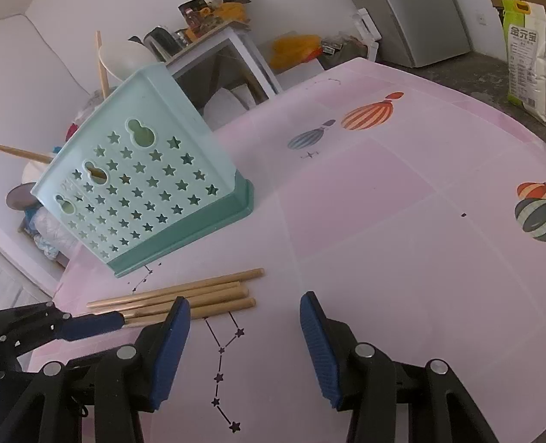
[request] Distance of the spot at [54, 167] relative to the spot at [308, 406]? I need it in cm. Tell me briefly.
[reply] From the spot at [308, 406] to the spot at [54, 167] it is 25.7 cm.
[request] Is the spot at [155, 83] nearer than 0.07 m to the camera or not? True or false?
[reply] False.
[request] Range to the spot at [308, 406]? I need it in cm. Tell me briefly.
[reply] From the lens, the spot at [308, 406] is about 9.0 cm away.
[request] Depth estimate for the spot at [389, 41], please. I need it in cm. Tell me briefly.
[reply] The distance between the lens and the spot at [389, 41] is 148.2 cm.
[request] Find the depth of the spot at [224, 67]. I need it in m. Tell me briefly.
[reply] The distance between the lens and the spot at [224, 67] is 1.687 m.
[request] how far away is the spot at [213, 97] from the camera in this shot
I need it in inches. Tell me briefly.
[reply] The camera is separated from the spot at [213, 97] by 57.5 in.
